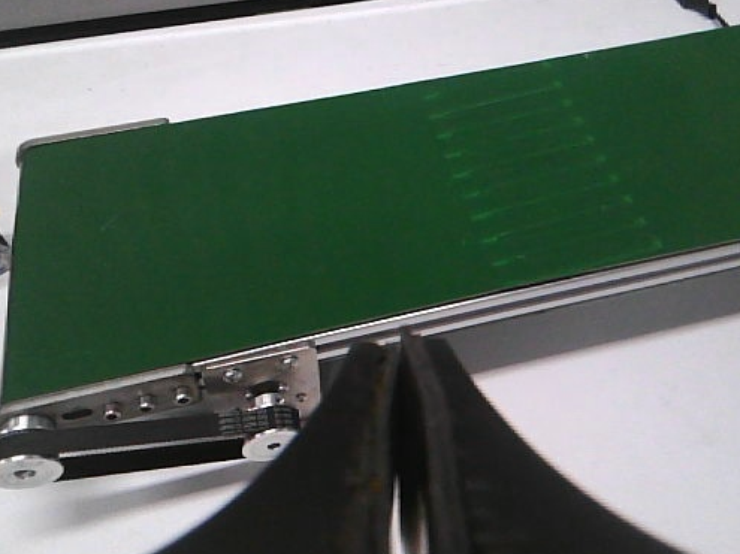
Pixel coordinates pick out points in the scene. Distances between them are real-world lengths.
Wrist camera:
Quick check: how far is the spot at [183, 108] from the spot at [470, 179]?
0.235 m.

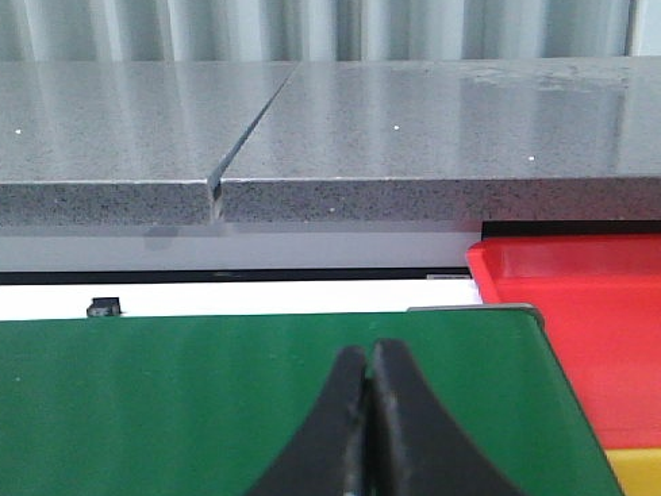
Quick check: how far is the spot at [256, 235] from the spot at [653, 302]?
0.321 m.

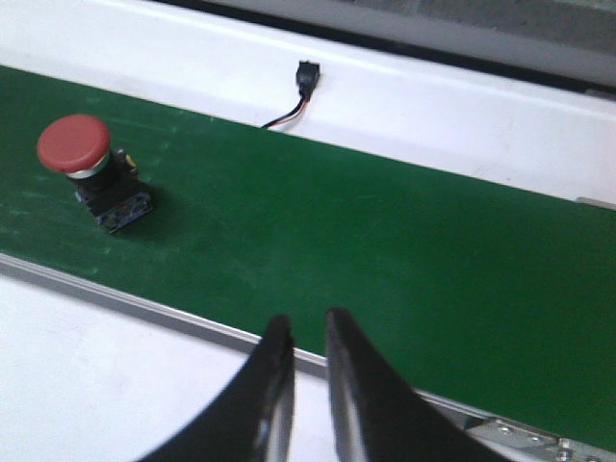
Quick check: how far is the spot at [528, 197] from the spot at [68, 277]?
0.293 m.

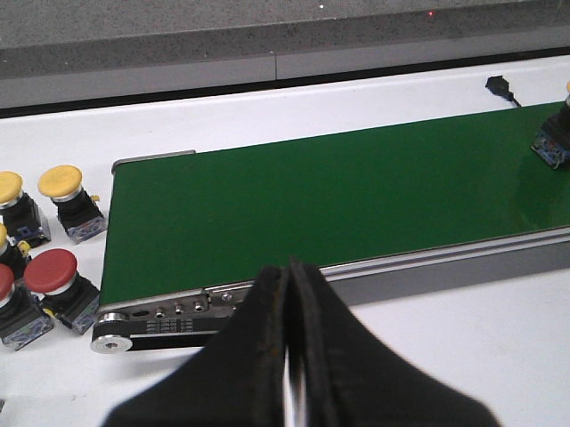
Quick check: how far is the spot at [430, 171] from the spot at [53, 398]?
0.369 m.

